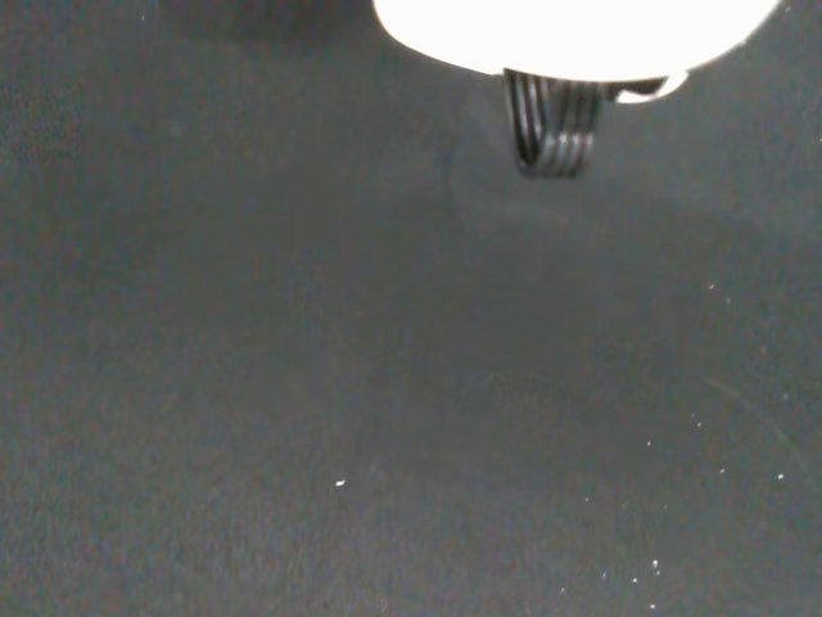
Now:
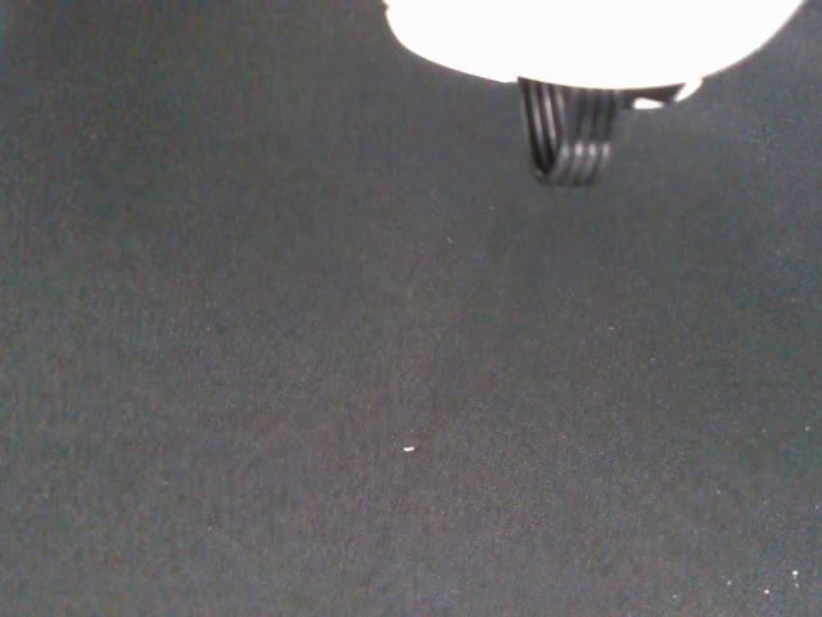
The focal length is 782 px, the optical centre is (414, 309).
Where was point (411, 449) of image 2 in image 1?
[342, 483]
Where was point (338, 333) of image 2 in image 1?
[278, 392]
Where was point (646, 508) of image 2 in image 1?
[532, 517]
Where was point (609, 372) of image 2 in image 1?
[494, 408]
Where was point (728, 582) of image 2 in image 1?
[603, 575]
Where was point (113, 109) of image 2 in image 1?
[94, 226]
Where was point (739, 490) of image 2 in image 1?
[602, 497]
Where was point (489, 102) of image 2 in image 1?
[388, 208]
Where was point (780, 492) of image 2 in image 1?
[634, 497]
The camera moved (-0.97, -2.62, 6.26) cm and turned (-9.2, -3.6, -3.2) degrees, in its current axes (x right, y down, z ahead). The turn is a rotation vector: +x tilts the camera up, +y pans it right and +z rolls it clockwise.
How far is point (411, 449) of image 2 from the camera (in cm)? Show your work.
Match in image 1: (342, 483)
Lens distortion: small
Corrected for the turn = (342, 483) rotated by (9.2, 3.6, 3.2) degrees = (387, 351)
Shift in y = 351 - 449 = -98 px
Pixels from centre = 351 - 309 = 42 px
Depth = (focal length * move down - pixels from centre * move ahead) / shift = (782 * (-2.62) - 42 * 6.26) / (-98) = (-2048.84 - 262.92) / (-98) = -2311.76 / (-98) = 23.6 cm
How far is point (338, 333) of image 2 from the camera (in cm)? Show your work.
Match in image 1: (278, 392)
Lens distortion: small
Corrected for the turn = (278, 392) rotated by (9.2, 3.6, 3.2) degrees = (328, 260)
Shift in y = 260 - 333 = -73 px
Pixels from centre = 260 - 309 = -49 px
Depth = (focal length * move down - pixels from centre * move ahead) / shift = (782 * (-2.62) - (-49) * 6.26) / (-73) = (-2048.84 - (-306.74)) / (-73) = -1742.1 / (-73) = 23.9 cm
